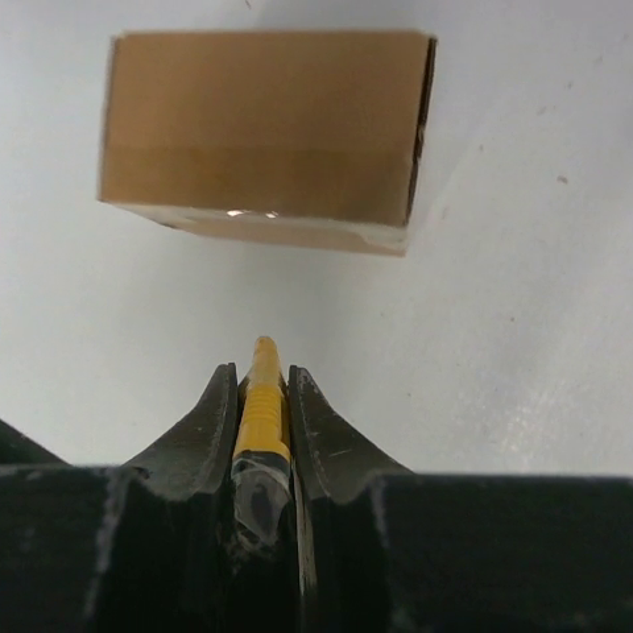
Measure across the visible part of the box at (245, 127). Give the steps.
True span ≈ 11.0 cm
Endpoints: (106, 114), (421, 145)
Span in pixels = √((421 - 106)² + (145 - 114)²) = 317 px
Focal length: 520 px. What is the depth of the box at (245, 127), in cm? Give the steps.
Depth = focal length · true span / span in pixels = 520 · 11.0 / 317 = 18.0 cm
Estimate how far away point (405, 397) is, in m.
0.260
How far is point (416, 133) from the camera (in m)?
0.160
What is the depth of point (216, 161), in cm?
17.4
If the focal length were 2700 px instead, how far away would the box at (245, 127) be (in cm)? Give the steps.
Depth = focal length · true span / span in pixels = 2700 · 11.0 / 317 = 93.7 cm
